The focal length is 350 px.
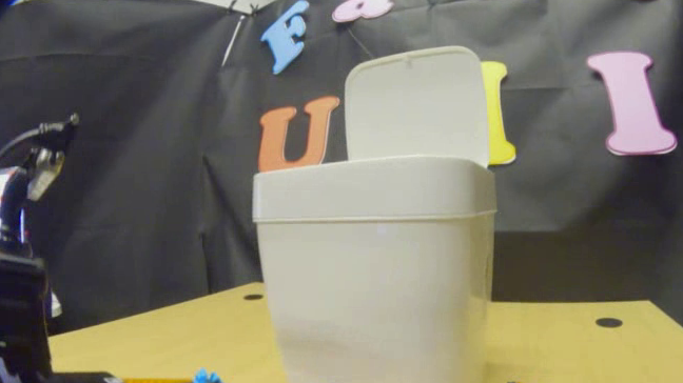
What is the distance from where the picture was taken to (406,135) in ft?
1.401

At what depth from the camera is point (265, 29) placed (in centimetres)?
127.7

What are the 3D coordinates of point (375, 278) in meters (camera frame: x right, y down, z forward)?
(0.023, 0.068, 0.226)

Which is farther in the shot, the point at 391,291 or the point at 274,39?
the point at 274,39

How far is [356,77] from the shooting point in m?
0.453

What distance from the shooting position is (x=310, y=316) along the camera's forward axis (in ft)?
0.826

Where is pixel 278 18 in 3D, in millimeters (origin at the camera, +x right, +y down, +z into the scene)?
(-314, -841, 1246)

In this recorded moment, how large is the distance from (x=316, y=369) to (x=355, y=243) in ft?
0.453

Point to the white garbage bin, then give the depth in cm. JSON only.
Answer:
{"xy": [377, 296], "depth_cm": 22.5}

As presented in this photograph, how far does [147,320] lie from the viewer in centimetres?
66.9

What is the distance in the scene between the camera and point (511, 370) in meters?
0.345

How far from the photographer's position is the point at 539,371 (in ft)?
1.062

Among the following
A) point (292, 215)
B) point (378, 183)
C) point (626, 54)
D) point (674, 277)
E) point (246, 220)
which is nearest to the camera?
point (378, 183)

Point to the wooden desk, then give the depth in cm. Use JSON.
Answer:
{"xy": [641, 369], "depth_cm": 24.0}

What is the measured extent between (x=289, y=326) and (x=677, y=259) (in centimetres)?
76.6

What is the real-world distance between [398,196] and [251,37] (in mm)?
1431

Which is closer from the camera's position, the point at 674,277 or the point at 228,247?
the point at 674,277

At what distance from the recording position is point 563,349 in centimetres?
36.6

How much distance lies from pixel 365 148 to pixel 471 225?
0.851 feet

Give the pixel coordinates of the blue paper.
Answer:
(207, 379)
